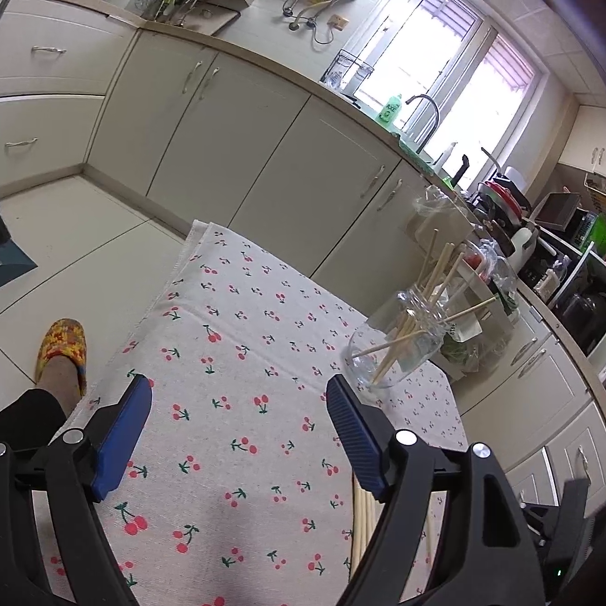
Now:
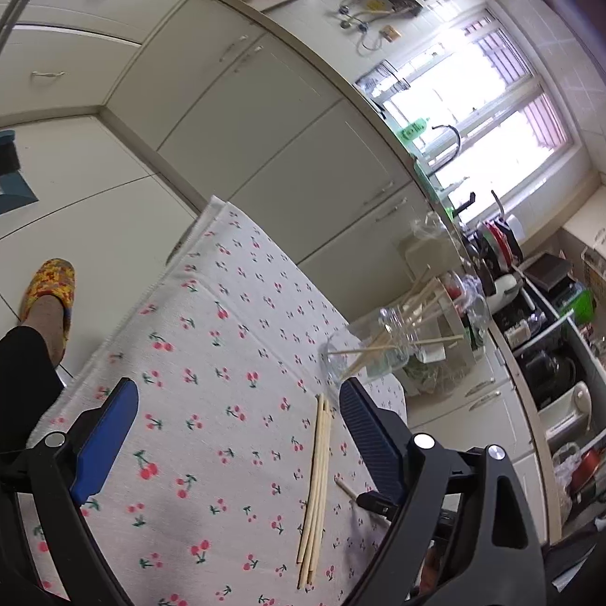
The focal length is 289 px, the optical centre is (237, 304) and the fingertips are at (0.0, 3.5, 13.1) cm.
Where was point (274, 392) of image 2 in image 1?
[292, 413]
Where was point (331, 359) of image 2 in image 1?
[357, 362]
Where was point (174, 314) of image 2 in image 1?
[155, 346]
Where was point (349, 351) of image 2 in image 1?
[376, 348]
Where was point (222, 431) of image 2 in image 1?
[227, 469]
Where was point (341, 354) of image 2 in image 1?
[368, 355]
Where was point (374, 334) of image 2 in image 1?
[398, 322]
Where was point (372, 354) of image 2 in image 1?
[401, 345]
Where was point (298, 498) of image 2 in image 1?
[340, 529]
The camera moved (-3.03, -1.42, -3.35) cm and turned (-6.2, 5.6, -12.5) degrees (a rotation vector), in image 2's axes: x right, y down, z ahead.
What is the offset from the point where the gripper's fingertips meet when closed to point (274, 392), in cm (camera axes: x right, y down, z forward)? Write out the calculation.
Match in image 1: (292, 413)
Lens distortion: small
With the camera's turn undone = (292, 413) rotated by (6.2, -5.6, 12.5) degrees = (242, 384)
Disparity in x = 242 − 274 = -32 px
Pixels from centre = 242 − 237 = 5 px
Depth = (focal length × move right − pixels from centre × move ahead) / disparity = (289 × (-3.03) − 5 × (-3.35)) / (-32) = (-875.67 − (-16.75)) / (-32) = -858.92 / (-32) = 26.8 cm
Right of the camera ≈ 3.6 cm
Down from the camera ≈ 8.5 cm
From the fingertips = (right, down, depth) − fingertips = (3.6, 8.5, 26.8) − (0.0, 3.5, 13.1) = (3.6, 5.0, 13.7) cm
Between the fingers? no
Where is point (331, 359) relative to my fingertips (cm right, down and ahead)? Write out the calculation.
Match in image 1: (357, 362)
Lens distortion: too large to triangulate
Estimated depth ≈ 36.1 cm
Right of the camera ≈ 12.4 cm
Down from the camera ≈ 7.3 cm
From the fingertips = (right, down, depth) − fingertips = (12.4, 7.3, 36.1) − (0.0, 3.5, 13.1) = (12.4, 3.8, 23.0) cm
Between the fingers? no
